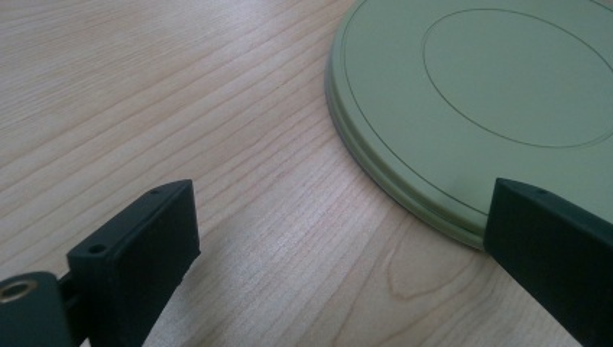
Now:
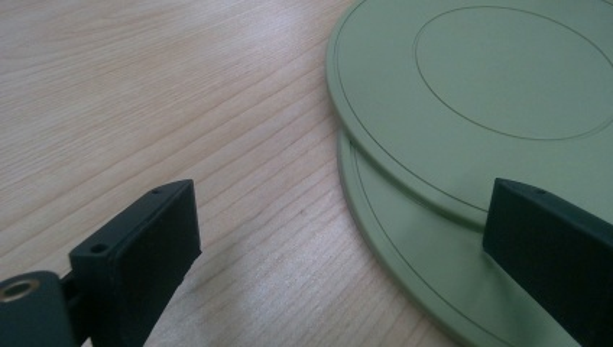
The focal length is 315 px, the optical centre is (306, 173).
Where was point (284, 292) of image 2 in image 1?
[285, 203]
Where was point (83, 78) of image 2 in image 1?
[74, 30]
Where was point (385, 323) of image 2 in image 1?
[375, 222]
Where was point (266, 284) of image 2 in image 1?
[269, 197]
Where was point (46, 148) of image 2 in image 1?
[45, 91]
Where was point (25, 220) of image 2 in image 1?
[32, 154]
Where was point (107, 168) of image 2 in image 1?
[109, 108]
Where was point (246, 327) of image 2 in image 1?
[253, 232]
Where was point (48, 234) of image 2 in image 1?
[57, 165]
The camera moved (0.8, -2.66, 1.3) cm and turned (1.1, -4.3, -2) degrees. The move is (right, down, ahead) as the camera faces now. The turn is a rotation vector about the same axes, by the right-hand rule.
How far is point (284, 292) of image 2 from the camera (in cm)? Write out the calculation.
Match in image 1: (285, 203)
Lens distortion: small
With the camera's turn undone = (285, 203) rotated by (-1.1, 4.3, 2) degrees = (308, 209)
Parallax in y = 209 − 292 = -83 px
Pixels from centre = 209 − 173 = 36 px
Depth = (focal length × move down − pixels from centre × move ahead) / parallax = (315 × (-2.66) − 36 × 1.3) / (-83) = (-837.9 − 46.8) / (-83) = -884.7 / (-83) = 10.7 cm
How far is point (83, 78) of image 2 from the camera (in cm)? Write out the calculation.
Match in image 1: (74, 30)
Lens distortion: small
With the camera's turn undone = (74, 30) rotated by (-1.1, 4.3, 2) degrees = (115, 37)
Parallax in y = 37 − 78 = -41 px
Pixels from centre = 37 − 173 = -136 px
Depth = (focal length × move down − pixels from centre × move ahead) / parallax = (315 × (-2.66) − (-136) × 1.3) / (-41) = (-837.9 − (-176.8)) / (-41) = -661.1 / (-41) = 16.1 cm
